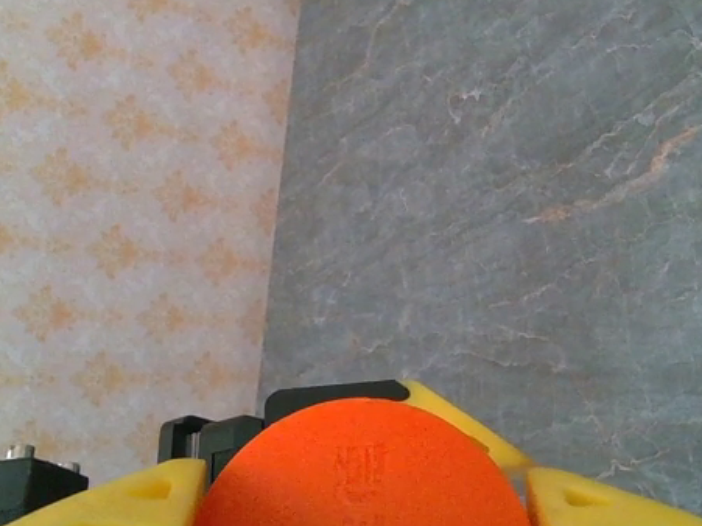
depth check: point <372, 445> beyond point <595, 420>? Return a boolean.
false

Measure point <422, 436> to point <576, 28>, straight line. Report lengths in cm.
39.5 centimeters

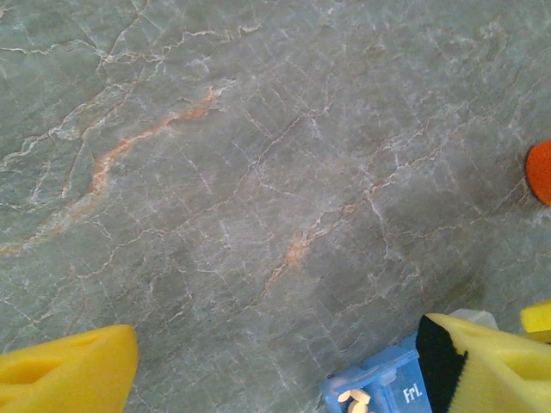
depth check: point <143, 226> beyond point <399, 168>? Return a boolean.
false

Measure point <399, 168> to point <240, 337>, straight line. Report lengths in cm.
14.9 centimeters

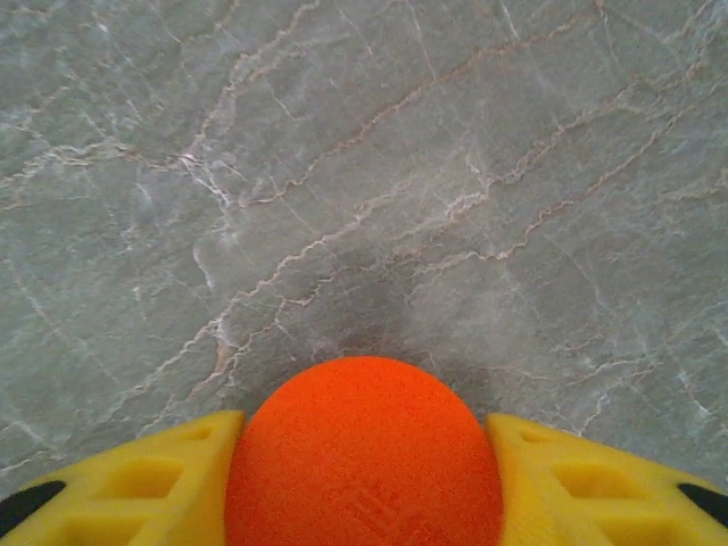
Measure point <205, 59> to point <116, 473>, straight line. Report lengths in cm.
10.1 centimeters

